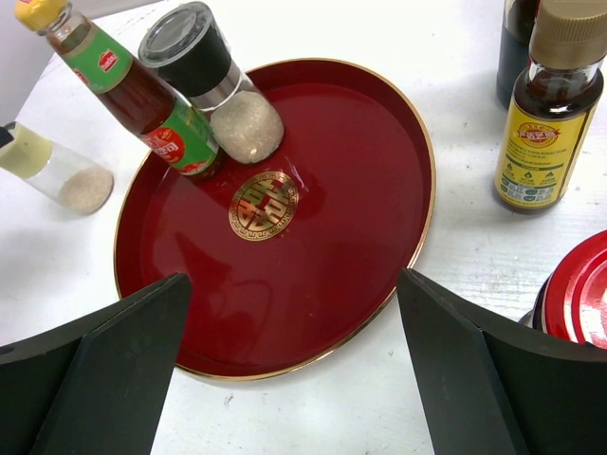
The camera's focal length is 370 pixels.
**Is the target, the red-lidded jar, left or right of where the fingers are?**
Right, as far as I can tell.

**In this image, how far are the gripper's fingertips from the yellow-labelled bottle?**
Looks like 14.5 centimeters.

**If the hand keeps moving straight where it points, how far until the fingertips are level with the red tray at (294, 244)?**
Around 11.0 centimeters to go.

